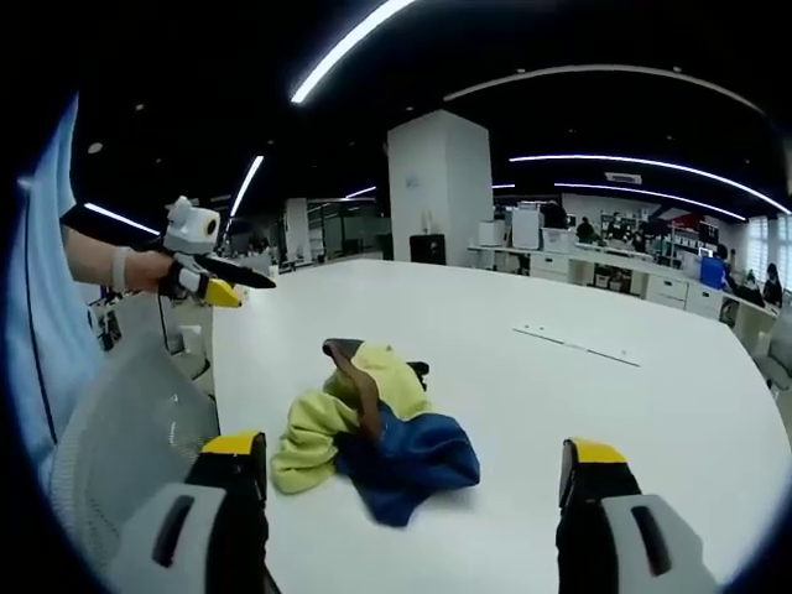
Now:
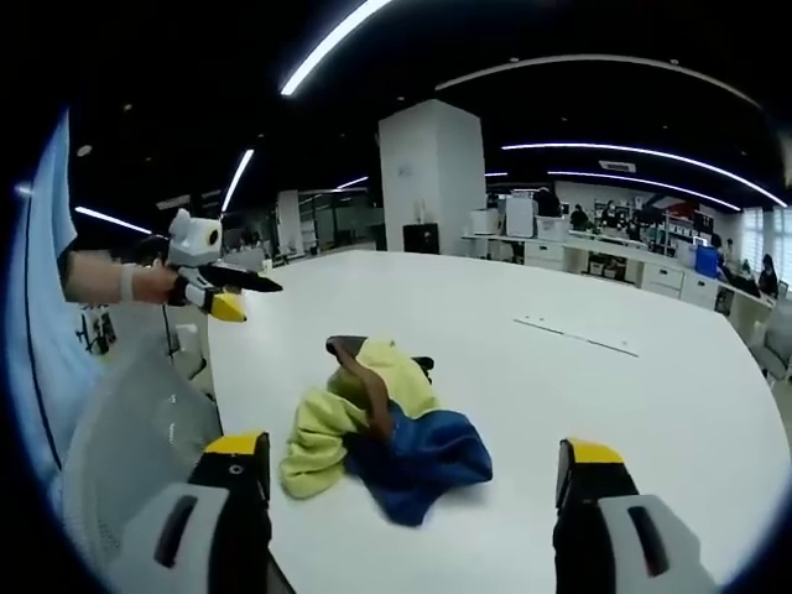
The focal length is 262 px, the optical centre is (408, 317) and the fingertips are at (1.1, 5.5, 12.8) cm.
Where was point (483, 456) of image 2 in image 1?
[471, 459]
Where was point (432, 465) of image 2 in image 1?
[420, 468]
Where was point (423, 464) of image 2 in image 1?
[412, 466]
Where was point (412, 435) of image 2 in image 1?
[402, 436]
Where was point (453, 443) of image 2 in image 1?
[441, 445]
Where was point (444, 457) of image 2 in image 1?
[432, 459]
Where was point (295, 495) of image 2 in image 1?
[284, 490]
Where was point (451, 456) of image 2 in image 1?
[438, 458]
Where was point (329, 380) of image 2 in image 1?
[326, 382]
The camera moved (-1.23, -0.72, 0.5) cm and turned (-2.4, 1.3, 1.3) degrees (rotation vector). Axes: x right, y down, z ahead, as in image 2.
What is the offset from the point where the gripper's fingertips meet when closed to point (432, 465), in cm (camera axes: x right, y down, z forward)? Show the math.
Same point in image 1: (420, 468)
Lens distortion: too large to triangulate
Estimated depth ≈ 19.6 cm
Right of the camera ≈ 2.0 cm
Down from the camera ≈ 12.6 cm
From the fingertips = (right, down, depth) - fingertips = (2.0, 12.6, 19.6) - (1.1, 5.5, 12.8) = (0.9, 7.1, 6.8) cm
Between the fingers? no
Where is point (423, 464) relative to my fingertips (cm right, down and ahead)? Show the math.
Same point in image 1: (412, 466)
Lens distortion: too large to triangulate
Estimated depth ≈ 19.7 cm
Right of the camera ≈ 1.3 cm
Down from the camera ≈ 12.5 cm
From the fingertips = (right, down, depth) - fingertips = (1.3, 12.5, 19.7) - (1.1, 5.5, 12.8) = (0.2, 7.0, 6.9) cm
Between the fingers? no
